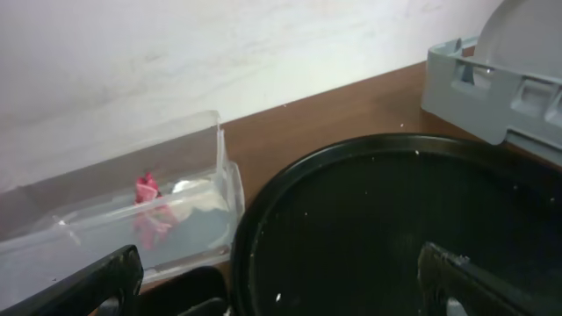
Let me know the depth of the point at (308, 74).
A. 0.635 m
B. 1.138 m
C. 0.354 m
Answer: A.
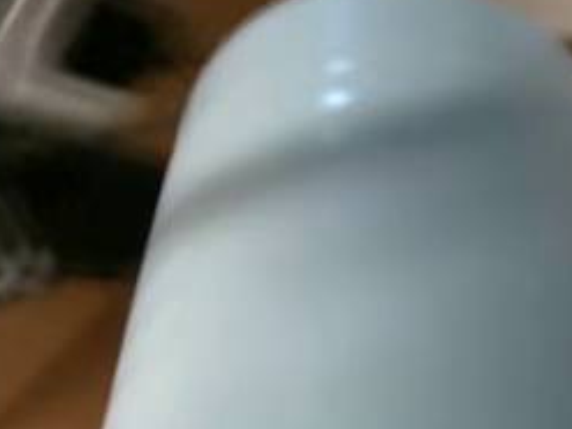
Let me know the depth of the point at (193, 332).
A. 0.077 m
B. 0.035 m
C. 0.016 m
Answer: A.
